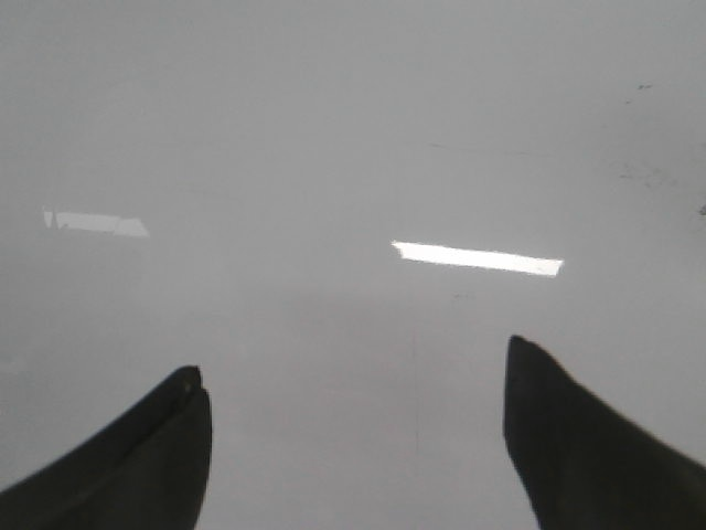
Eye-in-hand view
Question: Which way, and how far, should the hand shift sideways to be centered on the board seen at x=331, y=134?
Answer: left: 1.8 centimetres

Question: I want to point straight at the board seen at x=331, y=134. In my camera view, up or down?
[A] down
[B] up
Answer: B

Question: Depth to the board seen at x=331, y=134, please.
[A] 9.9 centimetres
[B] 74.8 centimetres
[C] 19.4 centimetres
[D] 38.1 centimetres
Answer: D

